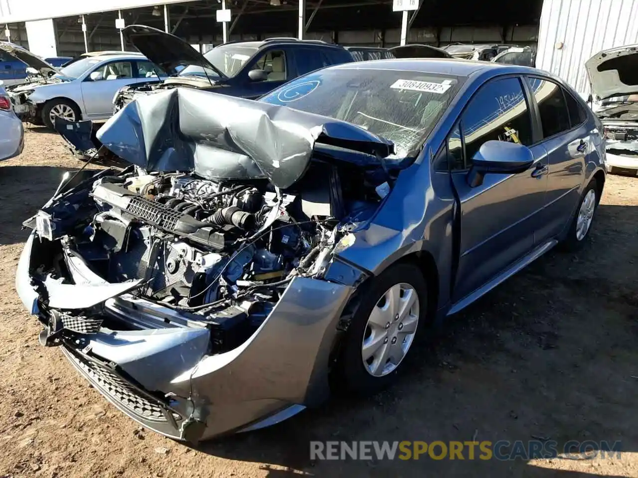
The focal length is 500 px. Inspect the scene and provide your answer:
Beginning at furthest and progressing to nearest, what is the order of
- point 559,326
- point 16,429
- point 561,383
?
point 559,326 > point 561,383 > point 16,429

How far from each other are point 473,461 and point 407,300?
2.67 feet

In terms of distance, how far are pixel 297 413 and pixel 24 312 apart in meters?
2.24

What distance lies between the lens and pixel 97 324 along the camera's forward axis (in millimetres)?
2156

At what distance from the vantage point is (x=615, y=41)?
10266 mm

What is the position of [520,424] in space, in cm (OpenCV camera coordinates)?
(104, 96, 259)

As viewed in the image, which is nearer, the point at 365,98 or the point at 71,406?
the point at 71,406

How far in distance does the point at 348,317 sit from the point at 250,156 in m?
0.99

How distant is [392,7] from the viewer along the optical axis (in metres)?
22.1

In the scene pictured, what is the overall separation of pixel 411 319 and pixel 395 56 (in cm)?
963

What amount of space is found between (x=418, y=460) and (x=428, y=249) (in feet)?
3.37

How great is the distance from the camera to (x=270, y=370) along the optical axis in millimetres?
2076

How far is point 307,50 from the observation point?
840 centimetres

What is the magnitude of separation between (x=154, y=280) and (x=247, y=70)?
18.9 feet

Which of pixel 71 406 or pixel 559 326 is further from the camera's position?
pixel 559 326

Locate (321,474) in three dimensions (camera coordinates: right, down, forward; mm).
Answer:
(12, 1051, 2242)

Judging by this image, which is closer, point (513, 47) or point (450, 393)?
point (450, 393)

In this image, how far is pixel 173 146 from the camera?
3211 mm

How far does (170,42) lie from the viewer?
4941 millimetres

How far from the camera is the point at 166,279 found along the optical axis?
2.58m

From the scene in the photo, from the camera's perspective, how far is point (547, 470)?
91.6 inches

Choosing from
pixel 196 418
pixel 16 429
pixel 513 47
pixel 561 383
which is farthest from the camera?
pixel 513 47

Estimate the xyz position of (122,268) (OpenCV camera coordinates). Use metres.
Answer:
(-1.10, 0.17, 2.83)
